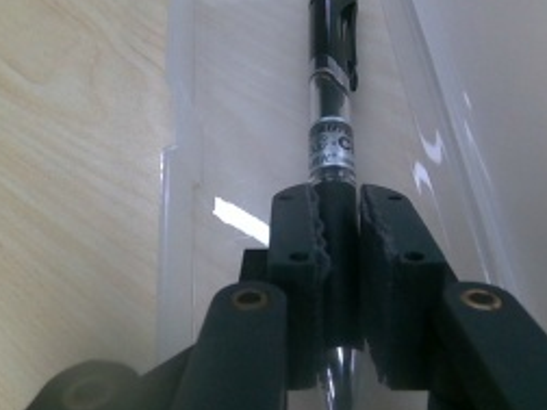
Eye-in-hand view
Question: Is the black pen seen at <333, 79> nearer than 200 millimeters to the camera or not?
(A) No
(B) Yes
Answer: B

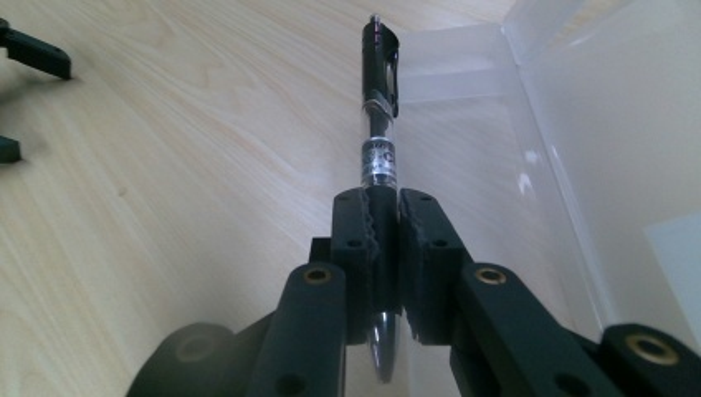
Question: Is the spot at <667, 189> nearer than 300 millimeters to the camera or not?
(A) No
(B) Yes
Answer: B

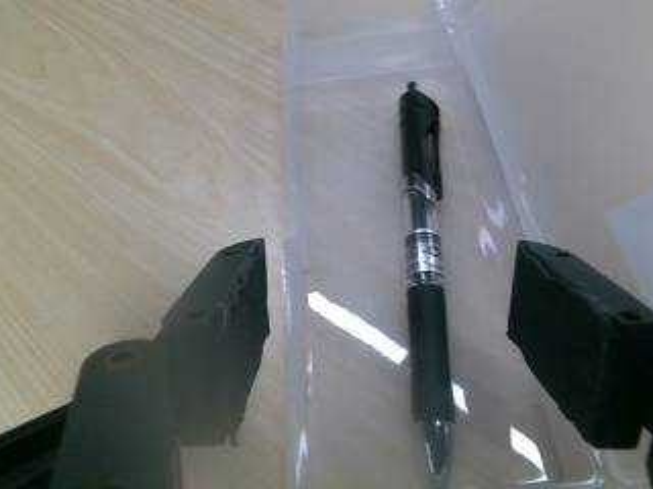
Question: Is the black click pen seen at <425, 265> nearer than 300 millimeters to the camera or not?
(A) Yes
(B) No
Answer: A

